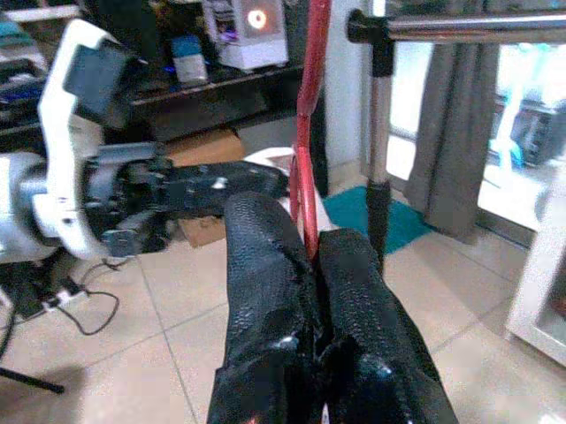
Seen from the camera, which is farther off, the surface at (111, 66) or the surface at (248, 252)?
Of the surface at (111, 66) and the surface at (248, 252), the more remote from the camera is the surface at (111, 66).

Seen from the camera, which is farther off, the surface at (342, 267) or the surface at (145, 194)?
Of the surface at (342, 267) and the surface at (145, 194), the more remote from the camera is the surface at (145, 194).

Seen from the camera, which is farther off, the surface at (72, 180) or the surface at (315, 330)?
Of the surface at (72, 180) and the surface at (315, 330), the more remote from the camera is the surface at (72, 180).

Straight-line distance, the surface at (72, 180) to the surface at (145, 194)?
distance from the surface at (72, 180) to the surface at (145, 194) is roughly 1.4 inches

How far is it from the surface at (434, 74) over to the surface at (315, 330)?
The segment joining the surface at (434, 74) and the surface at (315, 330) has a length of 48.1 inches.

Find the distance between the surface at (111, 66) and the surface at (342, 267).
In the real scene, the surface at (111, 66) and the surface at (342, 267) are separated by 6.1 inches, point to point.

